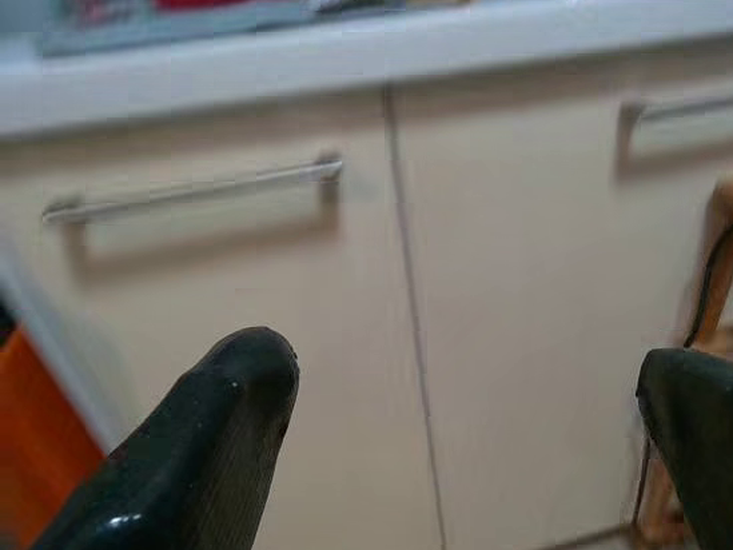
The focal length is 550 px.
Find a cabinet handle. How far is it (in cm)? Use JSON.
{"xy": [67, 210], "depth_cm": 34.7}
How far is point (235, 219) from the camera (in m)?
0.38
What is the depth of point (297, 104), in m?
0.34
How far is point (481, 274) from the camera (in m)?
0.46
